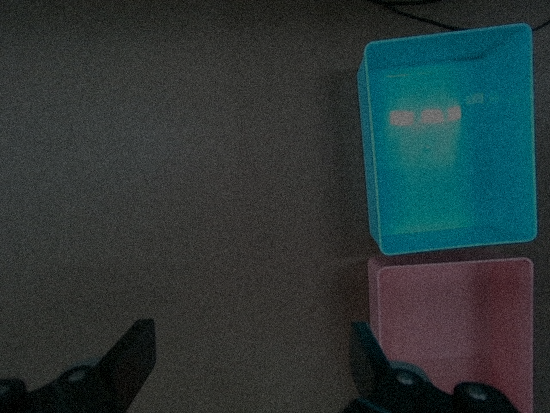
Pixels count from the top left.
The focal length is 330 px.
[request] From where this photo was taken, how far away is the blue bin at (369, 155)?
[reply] Maybe 52.1 centimetres.
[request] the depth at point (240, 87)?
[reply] Around 58.5 centimetres.
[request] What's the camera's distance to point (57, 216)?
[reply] Around 61.8 centimetres.
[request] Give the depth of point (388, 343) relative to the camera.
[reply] The camera is 62.0 centimetres from point (388, 343).
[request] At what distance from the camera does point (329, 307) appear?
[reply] Roughly 61.6 centimetres.
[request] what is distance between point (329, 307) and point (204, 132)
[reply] Around 39.3 centimetres.
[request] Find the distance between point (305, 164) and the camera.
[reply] Its depth is about 59.4 centimetres.
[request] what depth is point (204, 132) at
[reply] 59.5 centimetres.
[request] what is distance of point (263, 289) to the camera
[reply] Around 61.7 centimetres.
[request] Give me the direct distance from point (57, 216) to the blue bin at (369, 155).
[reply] Roughly 57.5 centimetres.
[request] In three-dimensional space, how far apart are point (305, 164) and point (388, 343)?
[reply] Best guess: 36.7 centimetres.
